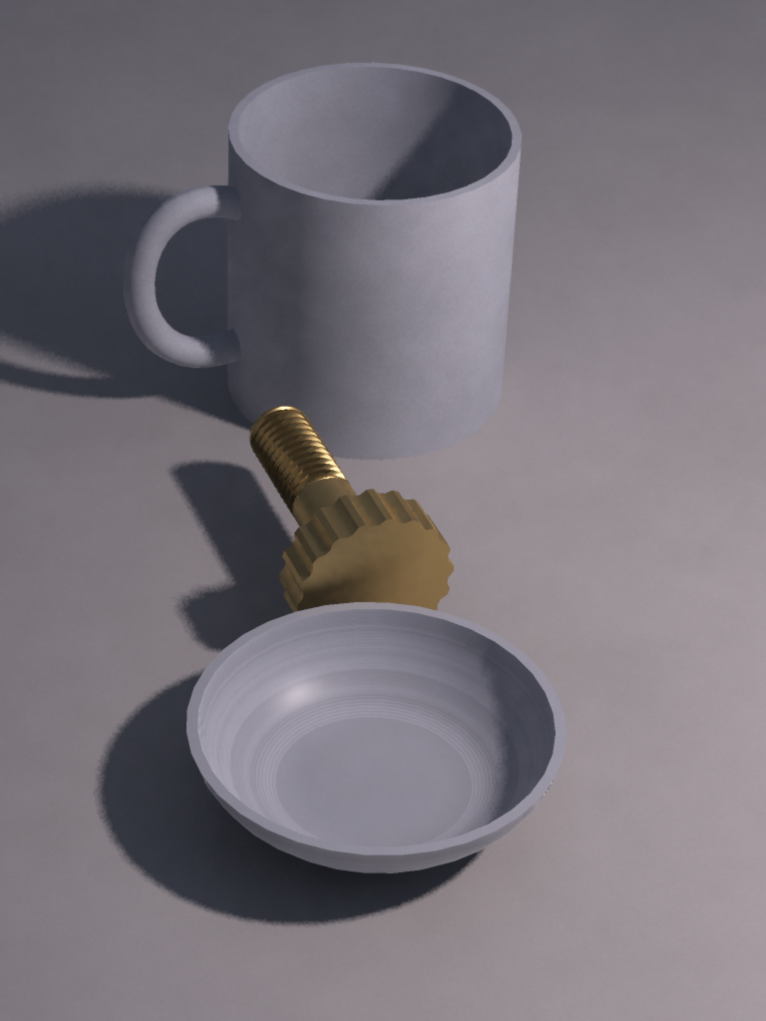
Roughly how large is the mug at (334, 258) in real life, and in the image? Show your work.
True span ≈ 12.0 cm
Edges: (131, 242), (510, 272)
Span in pixels = √((510 - 131)² + (272 - 242)²) = 380 px
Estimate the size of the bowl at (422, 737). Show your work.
True span ≈ 10.0 cm
Edges: (188, 737), (566, 737)
Span in pixels = 566 - 188 = 378 px
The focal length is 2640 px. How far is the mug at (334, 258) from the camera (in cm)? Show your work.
Depth = focal length × true span / span in pixels = 2640 × 12.0 / 380 = 83.4 cm
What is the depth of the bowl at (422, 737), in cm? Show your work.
Depth = focal length × true span / span in pixels = 2640 × 10.0 / 378 = 69.8 cm
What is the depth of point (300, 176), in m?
0.876
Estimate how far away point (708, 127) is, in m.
1.031
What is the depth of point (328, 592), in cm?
74.8
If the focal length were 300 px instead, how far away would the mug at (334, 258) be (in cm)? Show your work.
Depth = focal length × true span / span in pixels = 300 × 12.0 / 380 = 9.5 cm
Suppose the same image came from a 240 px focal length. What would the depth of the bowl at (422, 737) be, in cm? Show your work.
Depth = focal length × true span / span in pixels = 240 × 10.0 / 378 = 6.3 cm
